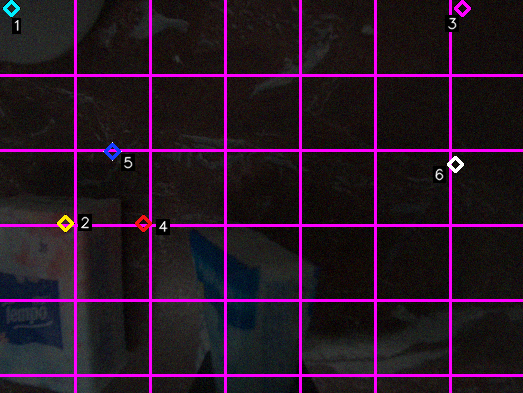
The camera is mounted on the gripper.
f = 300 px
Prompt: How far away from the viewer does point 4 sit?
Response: ~13.5 centimetres

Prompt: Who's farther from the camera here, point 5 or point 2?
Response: Point 5

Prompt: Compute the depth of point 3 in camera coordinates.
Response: ~10.3 centimetres

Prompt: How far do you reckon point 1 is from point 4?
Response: ~8.4 centimetres

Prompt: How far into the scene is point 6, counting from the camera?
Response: ~11.0 centimetres

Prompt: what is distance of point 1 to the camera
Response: ~8.6 centimetres

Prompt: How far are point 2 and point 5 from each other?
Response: ~3.8 centimetres

